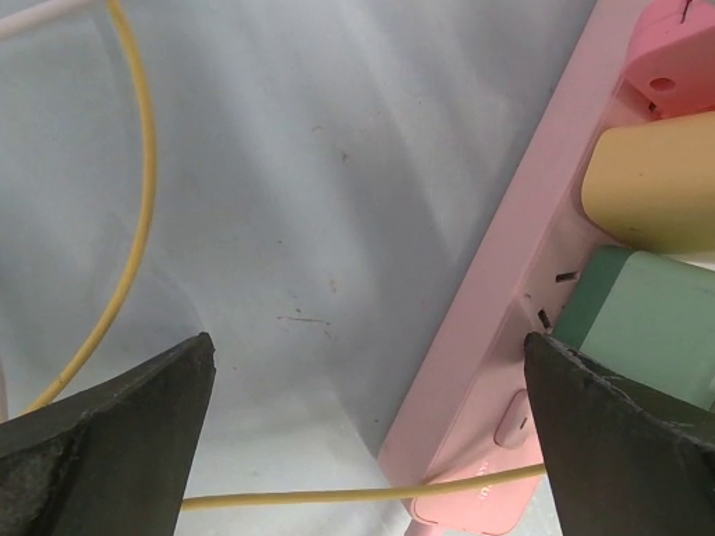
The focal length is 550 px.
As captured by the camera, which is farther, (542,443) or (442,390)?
(442,390)

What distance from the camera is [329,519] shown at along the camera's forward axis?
0.575 feet

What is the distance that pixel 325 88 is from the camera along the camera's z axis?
15.0 cm

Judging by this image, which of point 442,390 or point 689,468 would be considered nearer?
point 689,468

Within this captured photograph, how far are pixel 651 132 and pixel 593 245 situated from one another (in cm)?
3.4

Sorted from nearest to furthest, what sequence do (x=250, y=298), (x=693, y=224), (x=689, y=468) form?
(x=689, y=468), (x=693, y=224), (x=250, y=298)

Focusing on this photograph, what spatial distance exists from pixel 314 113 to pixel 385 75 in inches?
0.93

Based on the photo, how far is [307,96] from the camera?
0.15 metres

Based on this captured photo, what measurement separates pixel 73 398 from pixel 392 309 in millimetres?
94

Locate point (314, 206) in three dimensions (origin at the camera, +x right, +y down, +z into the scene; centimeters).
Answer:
(-1.3, -1.8, 15.5)

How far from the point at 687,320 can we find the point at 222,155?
0.12 metres

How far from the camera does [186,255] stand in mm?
147

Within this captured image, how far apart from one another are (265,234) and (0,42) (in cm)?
7.5

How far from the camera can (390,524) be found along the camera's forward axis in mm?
183

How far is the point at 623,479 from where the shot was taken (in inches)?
3.45

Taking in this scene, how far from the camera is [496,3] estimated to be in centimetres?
16.2

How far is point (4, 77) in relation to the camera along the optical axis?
0.418ft

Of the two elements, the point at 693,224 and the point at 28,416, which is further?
the point at 693,224

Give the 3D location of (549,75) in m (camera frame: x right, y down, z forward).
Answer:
(0.061, -0.061, 0.171)

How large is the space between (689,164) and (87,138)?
14.2cm

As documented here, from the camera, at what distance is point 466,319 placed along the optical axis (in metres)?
0.16

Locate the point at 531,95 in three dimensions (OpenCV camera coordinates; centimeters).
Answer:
(5.5, -5.5, 17.1)

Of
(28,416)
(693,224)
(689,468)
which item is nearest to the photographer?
(689,468)
